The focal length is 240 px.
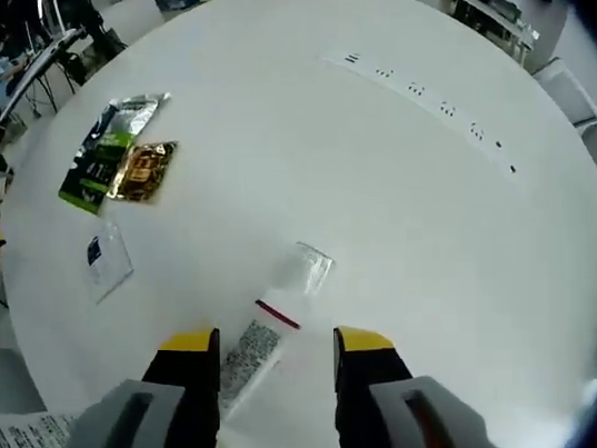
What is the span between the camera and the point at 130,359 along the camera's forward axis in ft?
0.41

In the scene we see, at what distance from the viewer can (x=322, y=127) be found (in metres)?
0.19

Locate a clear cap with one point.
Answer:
(307,264)

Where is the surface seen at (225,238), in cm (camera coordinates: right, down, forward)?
(-5.1, 1.0, 15.8)

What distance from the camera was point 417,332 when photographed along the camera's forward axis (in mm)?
134

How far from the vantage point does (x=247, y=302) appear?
0.471 feet

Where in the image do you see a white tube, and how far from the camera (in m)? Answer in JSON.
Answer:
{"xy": [258, 352], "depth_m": 0.106}

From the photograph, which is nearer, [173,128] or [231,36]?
[173,128]

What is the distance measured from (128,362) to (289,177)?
198 millimetres

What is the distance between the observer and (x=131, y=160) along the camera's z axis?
0.18 m

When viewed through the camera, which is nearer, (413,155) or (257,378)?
(257,378)

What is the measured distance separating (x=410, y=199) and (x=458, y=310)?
3.69 inches

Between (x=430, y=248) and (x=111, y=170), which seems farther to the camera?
(x=111, y=170)

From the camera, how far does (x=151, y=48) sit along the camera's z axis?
284 mm

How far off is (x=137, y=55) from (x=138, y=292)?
44.6cm

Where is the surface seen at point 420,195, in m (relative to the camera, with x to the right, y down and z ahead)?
(0.097, -0.023, 0.168)

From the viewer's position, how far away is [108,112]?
0.708 feet

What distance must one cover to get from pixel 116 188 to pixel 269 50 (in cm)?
24.5

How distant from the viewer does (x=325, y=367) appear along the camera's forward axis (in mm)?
129
